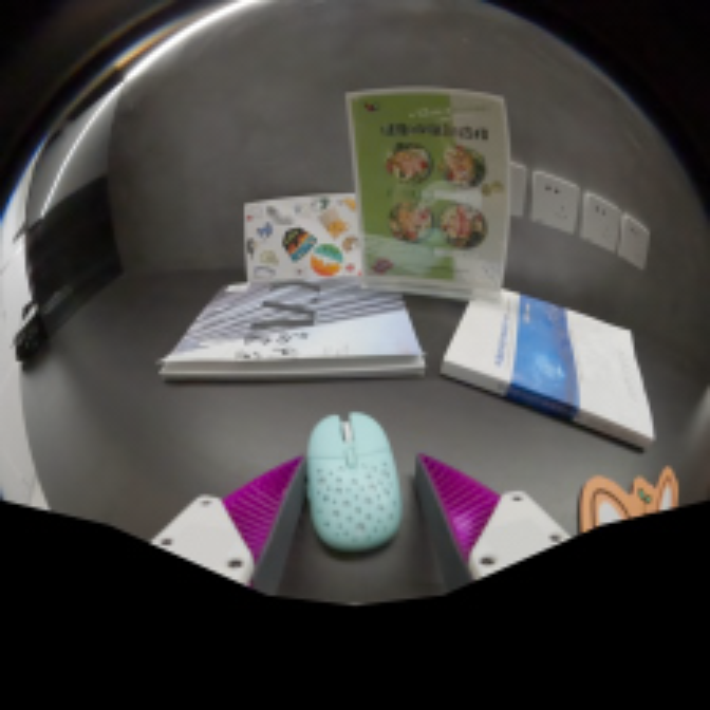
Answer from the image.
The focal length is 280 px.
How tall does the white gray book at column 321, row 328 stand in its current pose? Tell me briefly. I'd say 2.4 cm.
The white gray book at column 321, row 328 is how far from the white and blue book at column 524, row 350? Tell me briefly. ~23.9 cm
